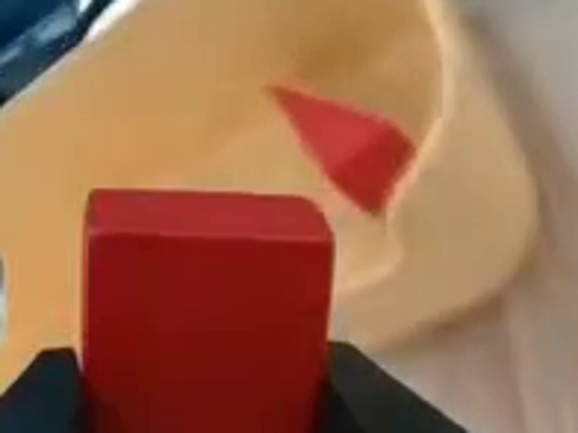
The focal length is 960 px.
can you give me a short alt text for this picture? a red block near black gripper fingers, with a pointed red piece resting on a yellow-orange container behind it.
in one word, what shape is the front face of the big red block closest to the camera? rectangular
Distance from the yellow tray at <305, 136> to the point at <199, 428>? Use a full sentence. As the crow flies, the point at <199, 428> to the yellow tray at <305, 136> is 9.6 inches.
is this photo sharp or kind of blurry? it's kind of blurry, with soft edges throughout.
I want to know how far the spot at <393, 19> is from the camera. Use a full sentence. Measured from the camera, the spot at <393, 19> is 14.5 inches away.
